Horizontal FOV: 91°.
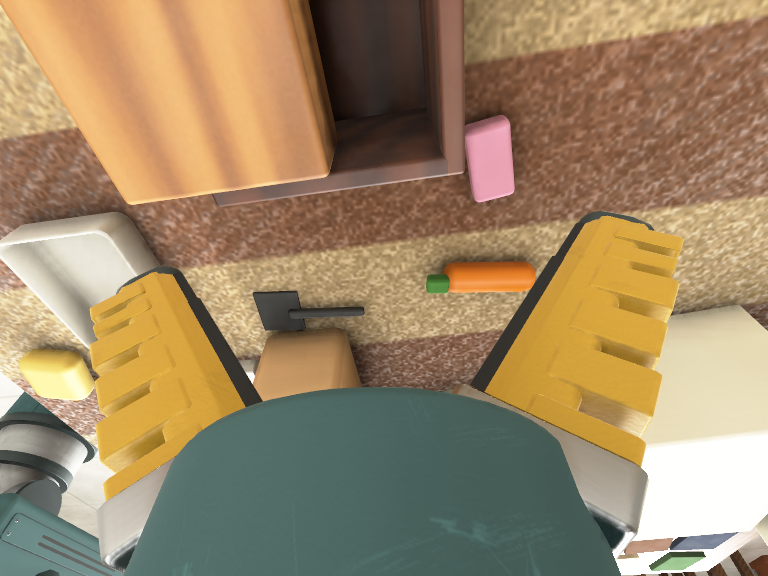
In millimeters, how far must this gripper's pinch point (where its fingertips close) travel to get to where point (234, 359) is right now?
51

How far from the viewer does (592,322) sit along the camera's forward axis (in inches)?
2.79

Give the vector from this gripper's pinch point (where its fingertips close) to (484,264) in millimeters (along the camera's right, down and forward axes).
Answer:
(84, -17, 188)

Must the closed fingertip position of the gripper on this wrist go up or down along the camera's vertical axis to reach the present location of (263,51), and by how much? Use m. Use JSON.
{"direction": "up", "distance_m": 0.084}

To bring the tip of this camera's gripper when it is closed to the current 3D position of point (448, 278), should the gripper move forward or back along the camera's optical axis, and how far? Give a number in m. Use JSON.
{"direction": "forward", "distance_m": 0.183}

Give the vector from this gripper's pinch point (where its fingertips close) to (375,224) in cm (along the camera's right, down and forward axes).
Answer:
(-0.5, -4.7, 17.4)

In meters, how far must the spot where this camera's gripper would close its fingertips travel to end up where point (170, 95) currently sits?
0.112

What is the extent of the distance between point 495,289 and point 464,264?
0.033m

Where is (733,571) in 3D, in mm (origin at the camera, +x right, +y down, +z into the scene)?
(3437, 2788, 3711)

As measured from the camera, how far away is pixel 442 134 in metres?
0.163

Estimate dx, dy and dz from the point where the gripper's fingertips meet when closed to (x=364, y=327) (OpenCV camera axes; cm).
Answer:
(-1.7, 4.1, 24.7)

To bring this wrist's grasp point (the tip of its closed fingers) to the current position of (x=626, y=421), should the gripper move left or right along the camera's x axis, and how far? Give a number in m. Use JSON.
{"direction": "right", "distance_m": 0.040}

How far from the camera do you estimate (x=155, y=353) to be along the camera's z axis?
0.266 feet

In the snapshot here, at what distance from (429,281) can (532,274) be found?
83 millimetres

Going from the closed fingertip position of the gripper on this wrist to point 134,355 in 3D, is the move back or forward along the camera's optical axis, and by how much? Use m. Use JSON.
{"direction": "back", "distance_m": 0.033}

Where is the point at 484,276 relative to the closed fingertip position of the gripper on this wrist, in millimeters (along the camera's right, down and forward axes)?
(82, -7, 182)

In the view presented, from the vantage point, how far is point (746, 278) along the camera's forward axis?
33.0 cm

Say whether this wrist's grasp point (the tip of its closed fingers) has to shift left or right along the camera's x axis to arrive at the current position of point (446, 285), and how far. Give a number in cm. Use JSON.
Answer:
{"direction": "right", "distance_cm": 5.2}

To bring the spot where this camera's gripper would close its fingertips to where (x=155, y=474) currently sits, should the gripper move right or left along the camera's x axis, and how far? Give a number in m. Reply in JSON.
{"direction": "left", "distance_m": 0.033}

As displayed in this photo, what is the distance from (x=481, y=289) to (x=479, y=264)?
0.067 feet
